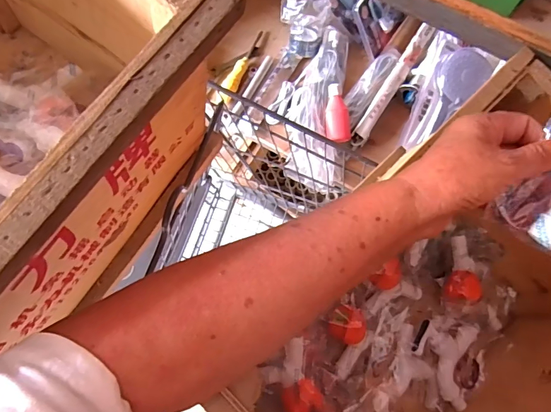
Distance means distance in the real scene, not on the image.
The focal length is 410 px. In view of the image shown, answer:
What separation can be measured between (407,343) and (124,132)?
44.0cm

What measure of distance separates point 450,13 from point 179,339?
0.380 meters

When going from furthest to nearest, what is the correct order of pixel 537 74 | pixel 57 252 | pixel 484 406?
pixel 484 406 > pixel 537 74 > pixel 57 252

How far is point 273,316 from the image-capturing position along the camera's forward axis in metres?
0.220

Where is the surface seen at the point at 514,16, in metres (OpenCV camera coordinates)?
(0.215, -0.170, 0.366)

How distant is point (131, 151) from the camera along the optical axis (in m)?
0.282

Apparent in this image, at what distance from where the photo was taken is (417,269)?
0.533 meters

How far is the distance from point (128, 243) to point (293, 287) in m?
0.250

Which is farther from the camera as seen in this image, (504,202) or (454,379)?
(454,379)

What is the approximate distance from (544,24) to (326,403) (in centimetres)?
42.9

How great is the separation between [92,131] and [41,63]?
0.291 m

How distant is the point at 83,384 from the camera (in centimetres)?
18.7

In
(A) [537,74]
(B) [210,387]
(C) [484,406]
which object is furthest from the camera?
(C) [484,406]

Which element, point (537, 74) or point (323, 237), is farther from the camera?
point (537, 74)

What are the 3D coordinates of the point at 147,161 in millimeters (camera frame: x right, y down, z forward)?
(-103, -36, 326)

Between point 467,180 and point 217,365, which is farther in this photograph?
point 467,180

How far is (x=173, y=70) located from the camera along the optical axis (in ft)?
0.723

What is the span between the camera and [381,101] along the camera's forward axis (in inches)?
33.28

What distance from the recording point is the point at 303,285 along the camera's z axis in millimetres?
224

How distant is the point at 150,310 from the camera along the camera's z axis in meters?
0.209

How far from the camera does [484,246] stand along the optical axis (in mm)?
546

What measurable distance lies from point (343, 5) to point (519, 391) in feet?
2.648

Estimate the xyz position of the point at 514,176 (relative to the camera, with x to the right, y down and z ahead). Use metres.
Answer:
(0.151, -0.019, 0.258)
